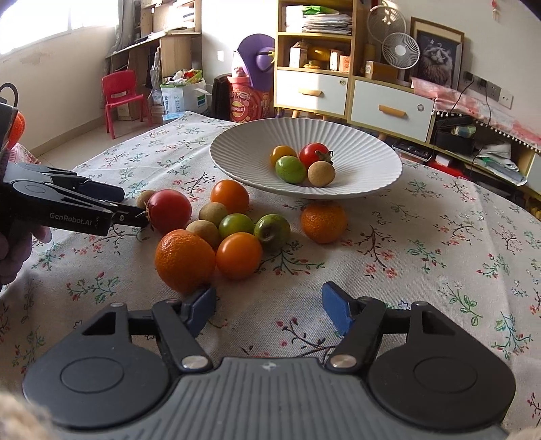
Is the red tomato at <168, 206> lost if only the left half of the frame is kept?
no
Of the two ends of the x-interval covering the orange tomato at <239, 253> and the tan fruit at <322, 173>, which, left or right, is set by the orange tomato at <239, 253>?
left
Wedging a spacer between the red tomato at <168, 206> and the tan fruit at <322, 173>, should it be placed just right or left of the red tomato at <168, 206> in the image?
right
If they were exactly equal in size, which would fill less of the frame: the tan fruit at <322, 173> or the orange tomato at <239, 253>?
the tan fruit
